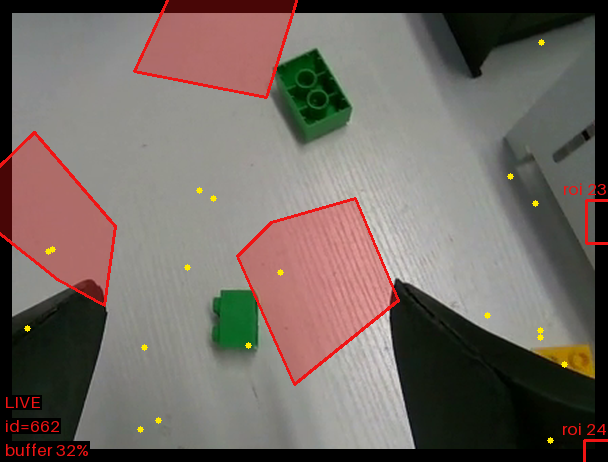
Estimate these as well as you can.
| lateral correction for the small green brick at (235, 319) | left |
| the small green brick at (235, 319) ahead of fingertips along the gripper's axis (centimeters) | 6.6 |
